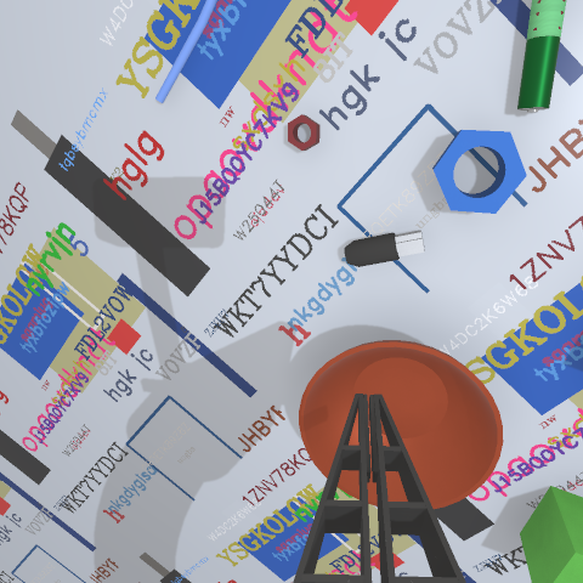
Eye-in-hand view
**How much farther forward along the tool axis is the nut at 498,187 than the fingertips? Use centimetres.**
9.6 centimetres

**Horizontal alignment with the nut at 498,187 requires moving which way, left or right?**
Right

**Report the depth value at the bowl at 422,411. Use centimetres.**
26.8 centimetres

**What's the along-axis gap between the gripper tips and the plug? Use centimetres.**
10.2 centimetres

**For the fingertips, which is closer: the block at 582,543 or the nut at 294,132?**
The nut

